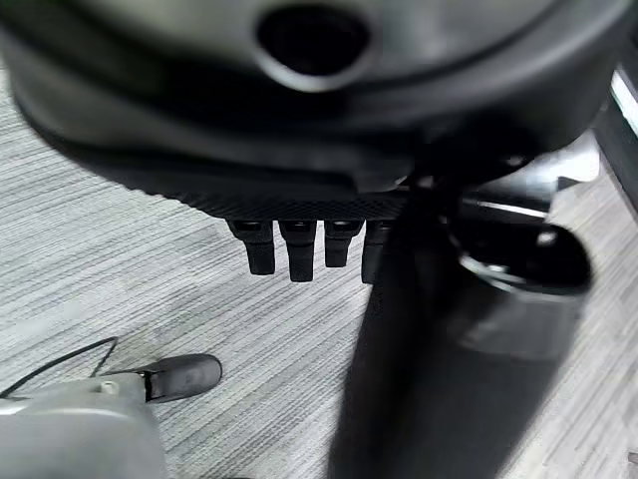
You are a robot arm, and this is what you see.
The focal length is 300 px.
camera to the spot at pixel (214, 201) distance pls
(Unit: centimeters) 7.8 centimeters.
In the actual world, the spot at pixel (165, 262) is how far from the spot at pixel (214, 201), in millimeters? 578 millimeters.
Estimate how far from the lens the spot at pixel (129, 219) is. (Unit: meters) 0.578 meters.
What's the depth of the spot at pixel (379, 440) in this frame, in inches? 3.1 inches.
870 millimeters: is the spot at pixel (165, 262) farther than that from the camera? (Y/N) N.
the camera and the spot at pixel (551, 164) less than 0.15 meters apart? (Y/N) Y.
